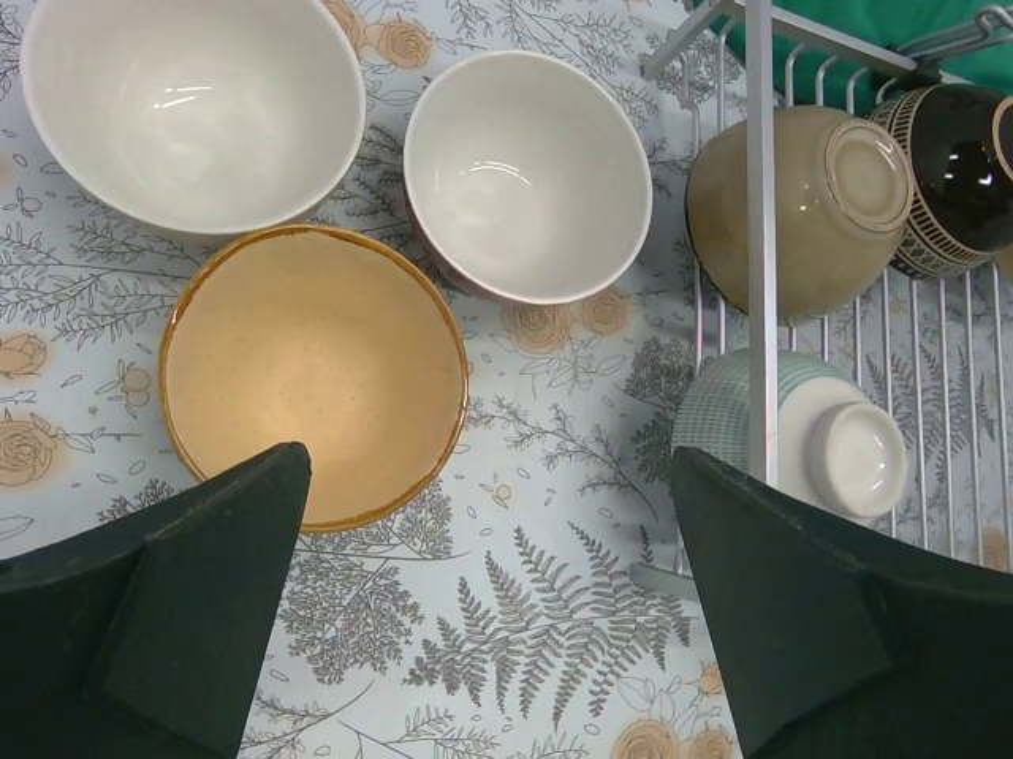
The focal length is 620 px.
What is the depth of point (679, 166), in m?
0.372
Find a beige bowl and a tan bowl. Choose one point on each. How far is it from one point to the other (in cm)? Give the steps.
Beige bowl: at (846, 181), depth: about 27.2 cm
Tan bowl: at (307, 336), depth: about 27.7 cm
Gap in the image plane: about 24.8 cm
Depth gap = 27.7 - 27.2 = 0.5 cm
Total distance = sqrt(gap in the image plane^2 + depth gap^2) = sqrt(24.8^2 + 0.5^2) = 24.8 cm
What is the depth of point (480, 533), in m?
0.306
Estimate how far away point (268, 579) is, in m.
0.124
